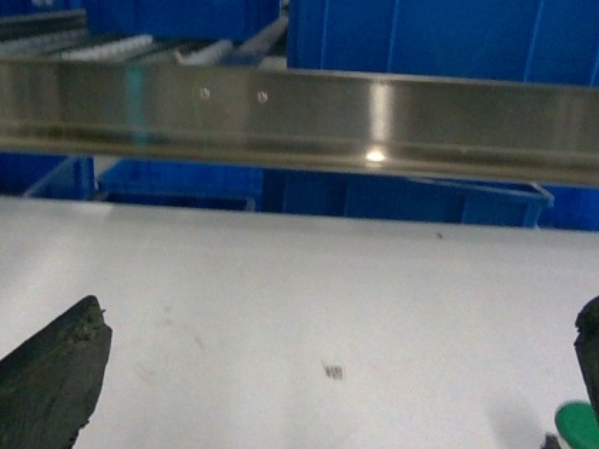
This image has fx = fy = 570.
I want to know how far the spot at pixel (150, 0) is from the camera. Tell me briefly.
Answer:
Close to 38.3in.
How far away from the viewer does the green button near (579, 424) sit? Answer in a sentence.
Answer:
The green button near (579, 424) sits about 12.7in away.
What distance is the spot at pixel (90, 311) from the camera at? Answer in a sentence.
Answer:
I'd estimate 3.7in.
